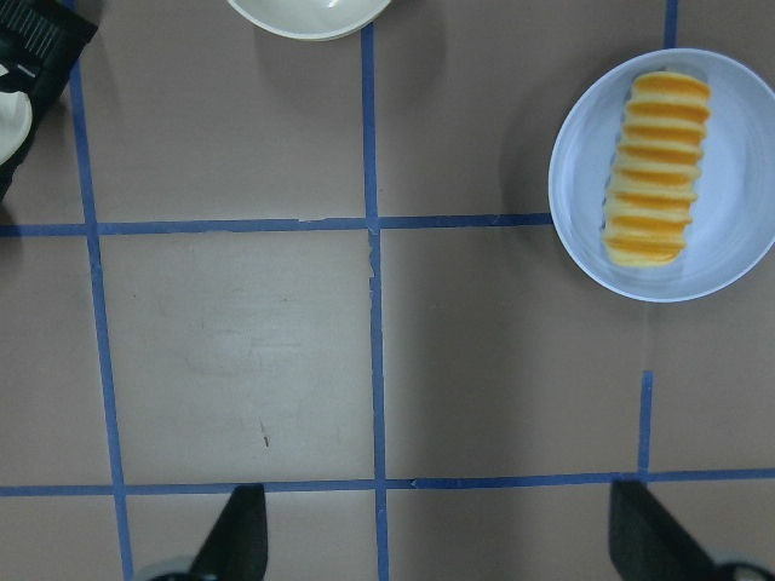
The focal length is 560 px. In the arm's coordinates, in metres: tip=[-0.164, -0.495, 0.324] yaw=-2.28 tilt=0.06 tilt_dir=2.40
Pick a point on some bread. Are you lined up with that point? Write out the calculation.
Bread: at (649, 194)
Spot straight below the gripper: (405, 295)
Error right in the picture ~ 0.187 m
Error up in the picture ~ 0.084 m
Picture right, in the arm's axes = (cos(yaw), sin(yaw)) = (cos(-2.28), sin(-2.28)) = (-0.651, -0.759)
Picture up, in the arm's axes = (-sin(yaw), cos(yaw)) = (0.759, -0.651)
Move = error right * picture right + error up * picture up = 0.187 * (-0.651, -0.759) + 0.084 * (0.759, -0.651) = (-0.058, -0.197) m
New position = tip + move = (-0.164, -0.495) + (-0.058, -0.197) = (-0.222, -0.692) m
Distance to move = sqrt((-0.058)**2 + (-0.197)**2) = 0.205 m
Lined up (within 0.02 m)? 0.205 >= 0.02, so no
